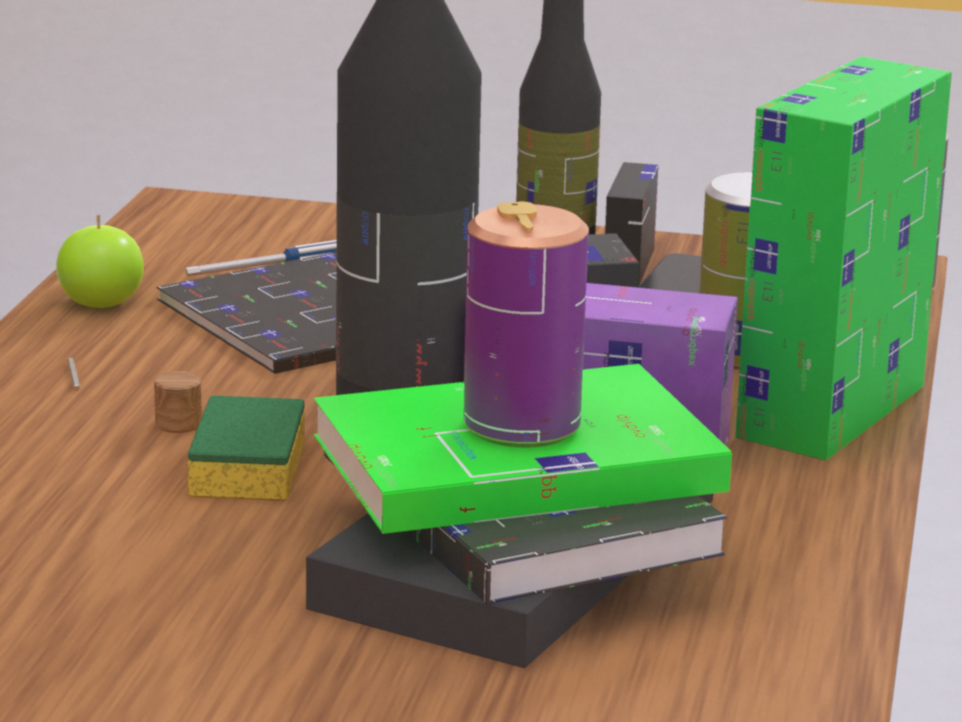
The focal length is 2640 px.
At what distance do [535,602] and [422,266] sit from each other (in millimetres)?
295

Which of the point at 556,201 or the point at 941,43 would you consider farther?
the point at 941,43

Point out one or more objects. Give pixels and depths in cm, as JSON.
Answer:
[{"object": "key", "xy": [519, 212], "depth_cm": 144.4}]

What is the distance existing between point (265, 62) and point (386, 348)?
4.080 meters

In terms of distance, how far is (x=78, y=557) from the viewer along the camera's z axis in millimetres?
1500

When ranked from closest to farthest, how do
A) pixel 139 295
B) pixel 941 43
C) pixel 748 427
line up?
1. pixel 748 427
2. pixel 139 295
3. pixel 941 43

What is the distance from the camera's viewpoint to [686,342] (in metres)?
1.603

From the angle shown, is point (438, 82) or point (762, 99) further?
point (762, 99)

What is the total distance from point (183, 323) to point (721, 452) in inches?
20.69

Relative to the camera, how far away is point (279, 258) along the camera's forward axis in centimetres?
196.1

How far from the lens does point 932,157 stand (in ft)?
5.566

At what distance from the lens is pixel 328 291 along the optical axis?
74.49 inches

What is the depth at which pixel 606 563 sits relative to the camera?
4.635 ft

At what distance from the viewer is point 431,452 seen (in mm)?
1451

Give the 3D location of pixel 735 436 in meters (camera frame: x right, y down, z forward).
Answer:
(0.162, 0.048, 1.683)

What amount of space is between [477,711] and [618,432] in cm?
21.1

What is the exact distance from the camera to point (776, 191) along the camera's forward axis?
5.296ft

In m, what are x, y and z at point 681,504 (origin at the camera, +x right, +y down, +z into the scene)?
(0.110, 0.079, 1.452)
